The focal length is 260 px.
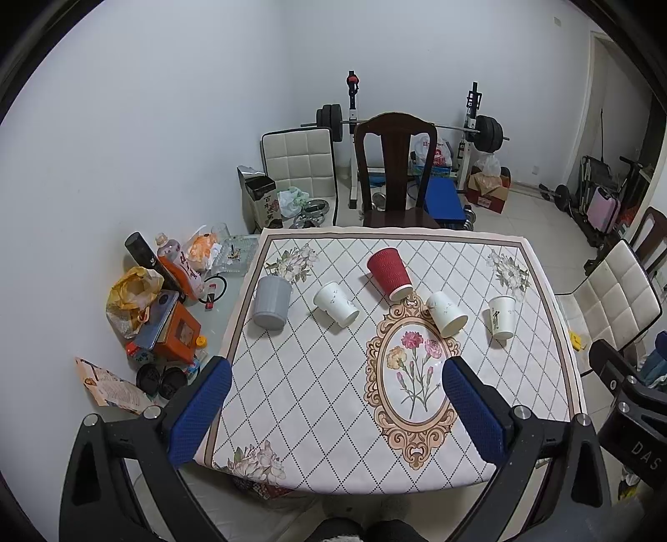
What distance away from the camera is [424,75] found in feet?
5.009

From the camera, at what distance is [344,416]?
1.489ft

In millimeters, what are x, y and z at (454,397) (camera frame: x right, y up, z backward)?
(55, -53, -101)

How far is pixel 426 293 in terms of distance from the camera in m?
0.618

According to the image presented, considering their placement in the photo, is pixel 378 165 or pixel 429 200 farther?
pixel 378 165

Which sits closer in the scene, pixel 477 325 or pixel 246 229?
pixel 477 325

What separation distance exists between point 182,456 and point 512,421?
0.389 ft

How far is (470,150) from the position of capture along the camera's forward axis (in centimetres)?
181.6

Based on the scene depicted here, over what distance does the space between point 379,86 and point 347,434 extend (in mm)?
2335

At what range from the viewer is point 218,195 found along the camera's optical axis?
0.942 m

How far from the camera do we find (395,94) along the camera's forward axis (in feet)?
5.623

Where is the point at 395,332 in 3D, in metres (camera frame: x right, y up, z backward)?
(0.135, -0.112, -0.560)

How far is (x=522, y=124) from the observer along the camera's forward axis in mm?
1646

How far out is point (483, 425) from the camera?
7.4 centimetres

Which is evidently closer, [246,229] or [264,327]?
[264,327]

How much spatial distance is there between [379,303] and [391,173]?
2.911 feet

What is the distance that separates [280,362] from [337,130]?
1.823m

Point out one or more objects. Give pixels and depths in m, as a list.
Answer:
- red ribbed cup (389, 274): 0.585 m
- white paper cup (335, 304): 0.553 m
- white printed cup (502, 317): 0.493 m
- dark wooden chair (395, 169): 1.204 m
- table (317, 400): 0.479 m
- grey cup (272, 302): 0.554 m
